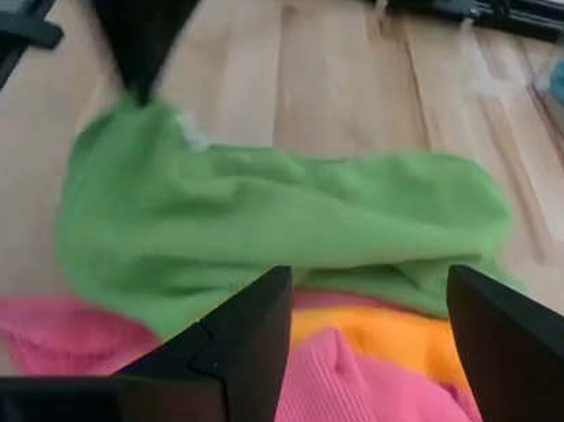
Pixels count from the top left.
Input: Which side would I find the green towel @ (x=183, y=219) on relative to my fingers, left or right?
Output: left
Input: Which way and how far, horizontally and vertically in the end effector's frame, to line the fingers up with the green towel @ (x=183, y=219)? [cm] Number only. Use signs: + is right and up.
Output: [-8.9, -3.2]
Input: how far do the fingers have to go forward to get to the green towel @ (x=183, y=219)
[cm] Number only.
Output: 11.7
